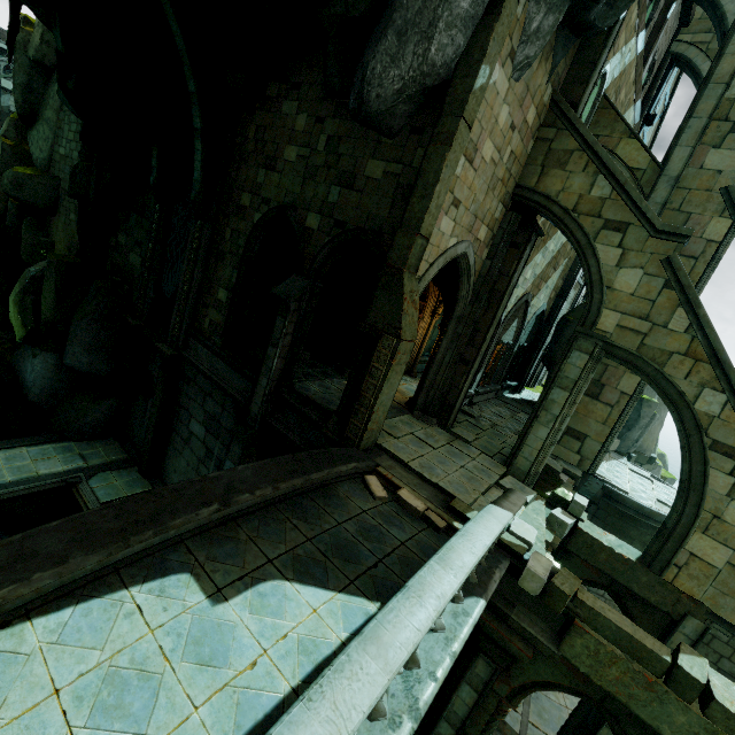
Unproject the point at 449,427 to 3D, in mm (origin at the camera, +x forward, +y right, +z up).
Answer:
(12820, 2865, -2103)

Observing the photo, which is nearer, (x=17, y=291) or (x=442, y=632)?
(x=442, y=632)

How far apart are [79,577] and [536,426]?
1042cm

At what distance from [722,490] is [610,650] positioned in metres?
5.00

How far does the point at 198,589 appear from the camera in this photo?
4387 mm

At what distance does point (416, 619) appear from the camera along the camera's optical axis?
3.13 m

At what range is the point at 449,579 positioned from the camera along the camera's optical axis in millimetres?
3701

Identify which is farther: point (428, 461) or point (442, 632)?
point (428, 461)

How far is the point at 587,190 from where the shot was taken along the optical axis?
9875 millimetres

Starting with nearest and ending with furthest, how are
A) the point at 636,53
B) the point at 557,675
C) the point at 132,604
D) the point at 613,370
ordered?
the point at 132,604, the point at 557,675, the point at 613,370, the point at 636,53

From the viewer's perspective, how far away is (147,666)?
356 cm

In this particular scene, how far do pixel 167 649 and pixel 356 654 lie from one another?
7.65ft

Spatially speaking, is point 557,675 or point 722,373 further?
point 722,373

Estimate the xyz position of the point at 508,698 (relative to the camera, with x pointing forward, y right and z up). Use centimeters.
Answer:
(752, 288, -678)

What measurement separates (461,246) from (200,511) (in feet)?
28.0

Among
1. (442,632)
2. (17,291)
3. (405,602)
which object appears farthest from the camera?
(17,291)

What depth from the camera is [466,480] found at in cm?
959

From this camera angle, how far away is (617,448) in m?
18.5

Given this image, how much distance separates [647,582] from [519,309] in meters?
11.3

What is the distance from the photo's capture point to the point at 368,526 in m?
6.63

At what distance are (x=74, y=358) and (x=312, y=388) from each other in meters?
11.2

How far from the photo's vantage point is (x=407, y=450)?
9945 mm

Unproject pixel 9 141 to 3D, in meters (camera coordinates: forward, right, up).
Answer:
(23.52, -22.89, 14.44)
